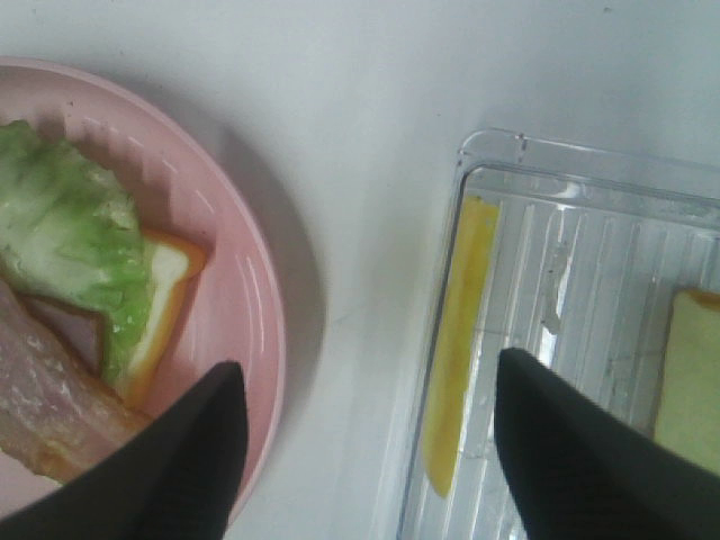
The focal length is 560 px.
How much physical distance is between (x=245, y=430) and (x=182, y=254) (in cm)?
11.1

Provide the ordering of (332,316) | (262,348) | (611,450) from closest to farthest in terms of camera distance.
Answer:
(611,450)
(262,348)
(332,316)

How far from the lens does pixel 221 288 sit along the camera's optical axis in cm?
23.0

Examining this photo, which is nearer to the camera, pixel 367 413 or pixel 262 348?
pixel 262 348

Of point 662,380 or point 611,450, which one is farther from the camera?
point 662,380

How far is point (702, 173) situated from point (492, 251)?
3.51 inches

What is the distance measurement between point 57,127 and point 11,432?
0.381 feet

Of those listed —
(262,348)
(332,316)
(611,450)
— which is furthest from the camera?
(332,316)

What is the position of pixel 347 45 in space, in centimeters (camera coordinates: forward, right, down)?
(22.9, -0.5, -8.3)

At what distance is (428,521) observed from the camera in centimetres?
24.4

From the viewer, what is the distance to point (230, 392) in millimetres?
108

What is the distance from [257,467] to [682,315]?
0.569 ft

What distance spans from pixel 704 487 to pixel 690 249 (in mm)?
191

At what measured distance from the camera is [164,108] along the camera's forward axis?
0.763 feet

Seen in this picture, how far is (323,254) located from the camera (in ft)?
0.775

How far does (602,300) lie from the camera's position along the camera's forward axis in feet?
0.775

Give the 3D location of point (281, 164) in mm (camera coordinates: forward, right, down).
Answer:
(233, -32, -35)

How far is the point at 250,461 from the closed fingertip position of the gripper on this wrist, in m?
0.111

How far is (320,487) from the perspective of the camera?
245 millimetres

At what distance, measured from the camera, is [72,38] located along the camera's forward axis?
0.231 meters

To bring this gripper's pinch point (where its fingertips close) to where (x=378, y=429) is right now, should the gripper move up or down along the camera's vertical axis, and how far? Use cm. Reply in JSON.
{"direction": "down", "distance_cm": 4.6}

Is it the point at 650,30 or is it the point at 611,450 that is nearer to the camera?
the point at 611,450

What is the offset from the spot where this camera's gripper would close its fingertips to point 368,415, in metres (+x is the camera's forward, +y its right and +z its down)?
(0.121, 0.003, 0.040)

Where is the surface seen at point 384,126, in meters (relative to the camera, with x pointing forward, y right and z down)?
(0.232, 0.010, -0.051)

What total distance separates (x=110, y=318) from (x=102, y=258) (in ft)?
0.074

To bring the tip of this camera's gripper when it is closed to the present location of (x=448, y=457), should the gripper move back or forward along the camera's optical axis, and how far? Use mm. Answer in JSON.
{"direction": "forward", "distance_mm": 41}

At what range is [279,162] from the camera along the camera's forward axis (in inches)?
9.19
